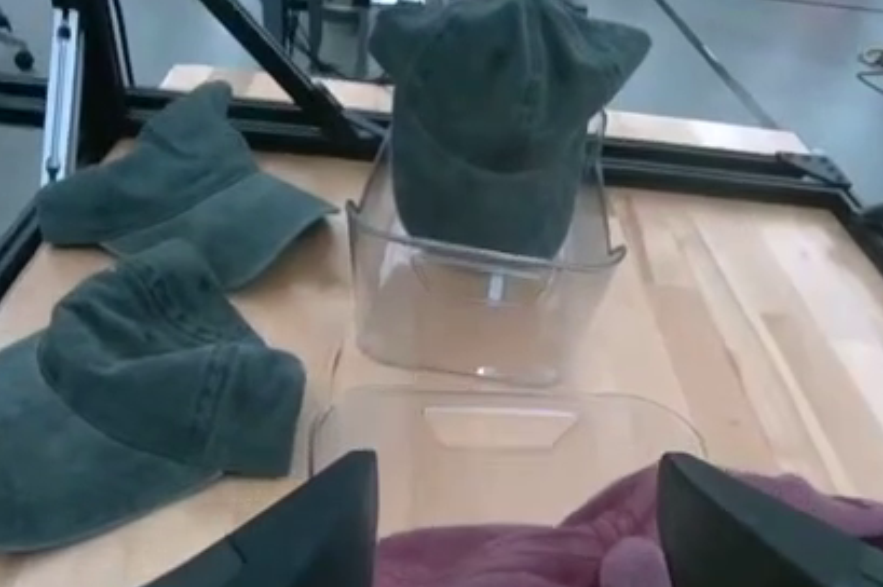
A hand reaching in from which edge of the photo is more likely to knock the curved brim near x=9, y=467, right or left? Left
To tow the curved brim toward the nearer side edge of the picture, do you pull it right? No
